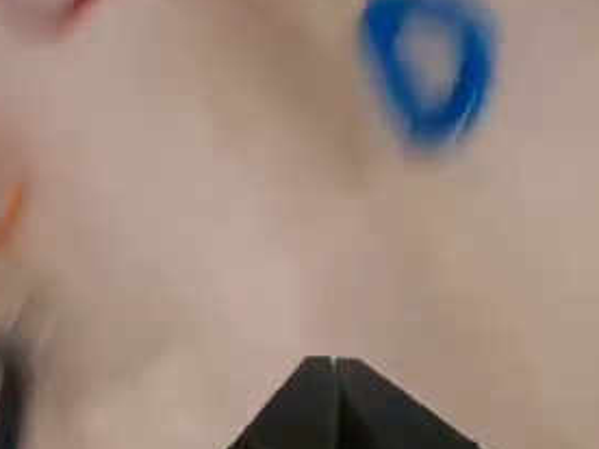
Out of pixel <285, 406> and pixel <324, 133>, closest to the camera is pixel <285, 406>.
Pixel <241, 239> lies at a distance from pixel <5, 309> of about 90 mm.
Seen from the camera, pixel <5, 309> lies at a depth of 248 mm.
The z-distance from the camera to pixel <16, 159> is 263 mm.
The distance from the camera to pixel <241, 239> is 241 mm.
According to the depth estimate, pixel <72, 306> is 245 mm from the camera.
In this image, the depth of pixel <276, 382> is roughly 227 mm.
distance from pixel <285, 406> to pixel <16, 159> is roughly 212 mm
